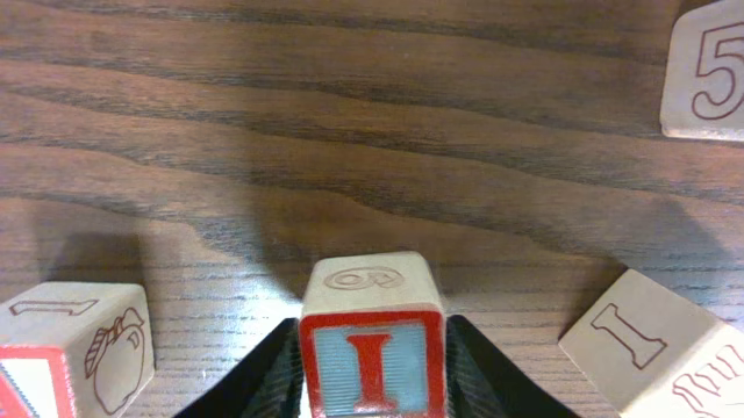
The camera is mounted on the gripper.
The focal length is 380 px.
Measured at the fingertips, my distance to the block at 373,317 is 0.022 meters.
